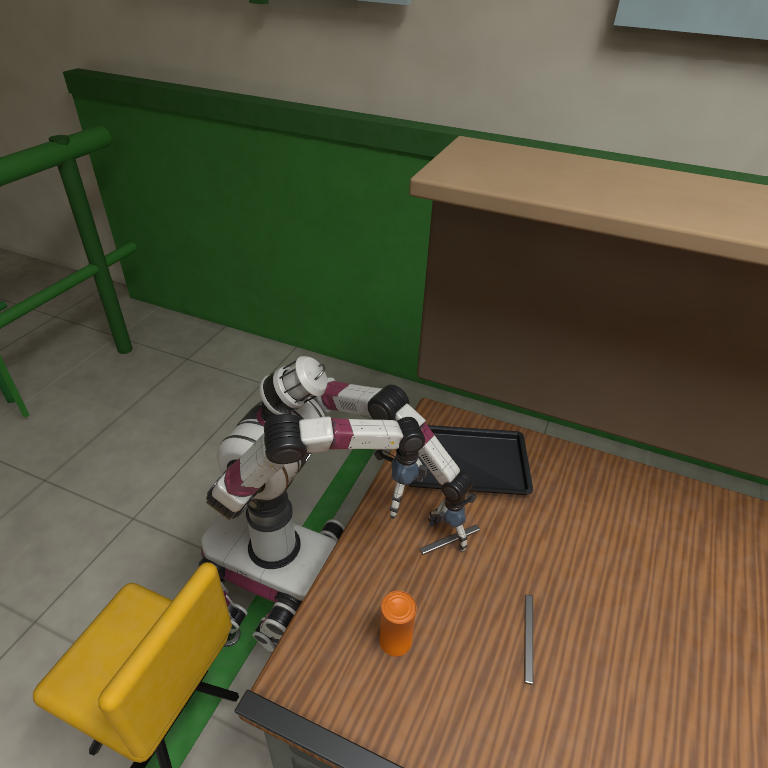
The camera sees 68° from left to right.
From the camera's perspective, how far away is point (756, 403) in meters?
1.832

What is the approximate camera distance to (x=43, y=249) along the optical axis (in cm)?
484.1

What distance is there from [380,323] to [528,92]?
1.549 meters

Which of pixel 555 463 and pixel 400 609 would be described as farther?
pixel 555 463

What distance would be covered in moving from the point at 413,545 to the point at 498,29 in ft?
7.522

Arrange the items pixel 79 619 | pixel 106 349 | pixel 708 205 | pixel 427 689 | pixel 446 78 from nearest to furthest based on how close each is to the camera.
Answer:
pixel 708 205, pixel 427 689, pixel 79 619, pixel 446 78, pixel 106 349

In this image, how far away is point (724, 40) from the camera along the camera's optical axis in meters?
2.304

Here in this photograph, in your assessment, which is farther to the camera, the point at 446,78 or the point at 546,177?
the point at 446,78

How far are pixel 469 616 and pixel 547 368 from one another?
2.964 ft

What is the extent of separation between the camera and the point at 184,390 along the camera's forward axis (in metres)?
3.688

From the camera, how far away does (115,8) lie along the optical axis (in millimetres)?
3286

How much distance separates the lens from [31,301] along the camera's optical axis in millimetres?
3188

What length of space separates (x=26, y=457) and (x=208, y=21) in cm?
260.1

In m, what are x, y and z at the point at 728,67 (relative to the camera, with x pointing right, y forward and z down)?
(1.412, 2.348, -1.297)

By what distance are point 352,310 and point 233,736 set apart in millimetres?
2392

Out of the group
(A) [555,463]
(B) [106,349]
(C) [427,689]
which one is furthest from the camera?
(B) [106,349]

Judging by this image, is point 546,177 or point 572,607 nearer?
point 546,177

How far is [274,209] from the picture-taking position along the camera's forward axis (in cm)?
347.5

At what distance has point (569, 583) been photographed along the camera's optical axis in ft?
5.757

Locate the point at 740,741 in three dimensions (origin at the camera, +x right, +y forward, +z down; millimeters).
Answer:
(891, 1432, 894)

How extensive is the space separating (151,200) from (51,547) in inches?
89.77

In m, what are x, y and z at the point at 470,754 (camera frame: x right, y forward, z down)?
(0.210, 1.389, 0.898)

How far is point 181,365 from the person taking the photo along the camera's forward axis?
388.4 cm
